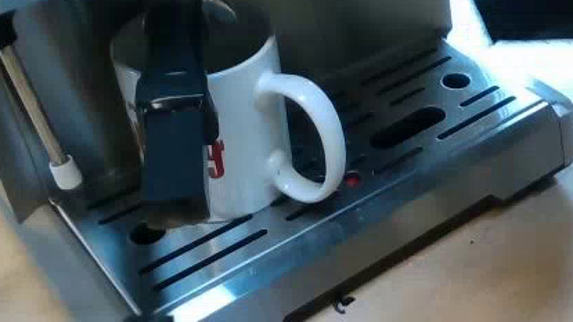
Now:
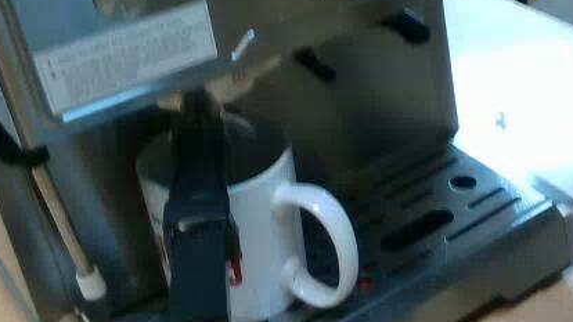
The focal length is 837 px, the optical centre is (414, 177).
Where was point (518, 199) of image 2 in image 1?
[512, 99]
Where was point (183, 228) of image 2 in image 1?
[156, 106]
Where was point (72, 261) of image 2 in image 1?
[45, 151]
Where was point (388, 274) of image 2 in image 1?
[376, 171]
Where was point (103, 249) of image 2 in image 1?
[78, 140]
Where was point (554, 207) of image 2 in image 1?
[549, 108]
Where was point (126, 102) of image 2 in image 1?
out of view
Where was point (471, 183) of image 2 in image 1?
[464, 81]
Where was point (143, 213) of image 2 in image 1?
[119, 102]
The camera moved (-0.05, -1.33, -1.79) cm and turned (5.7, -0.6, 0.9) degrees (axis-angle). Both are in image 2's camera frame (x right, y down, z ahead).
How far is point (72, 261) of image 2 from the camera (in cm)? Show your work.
In image 1: (45, 151)
Lens distortion: small
Without the rotation = (45, 151) rotated by (-5.7, 0.6, -0.9) degrees = (55, 240)
Disparity in y = 240 − 261 = -21 px
Pixels from centre = 240 − 177 = 63 px
Depth = (focal length × move down − pixels from centre × move ahead) ÷ disparity = (837 × (-1.33) − 63 × (-1.79)) ÷ (-21) = (-1113.21 − (-112.77)) ÷ (-21) = -1000.44 ÷ (-21) = 47.6 cm
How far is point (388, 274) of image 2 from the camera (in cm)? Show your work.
In image 1: (376, 171)
Lens distortion: small
Without the rotation = (376, 171) rotated by (-5.7, 0.6, -0.9) degrees = (385, 255)
Disparity in y = 255 − 274 = -19 px
Pixels from centre = 255 − 177 = 78 px
Depth = (focal length × move down − pixels from centre × move ahead) ÷ disparity = (837 × (-1.33) − 78 × (-1.79)) ÷ (-19) = (-1113.21 − (-139.62)) ÷ (-19) = -973.59 ÷ (-19) = 51.2 cm
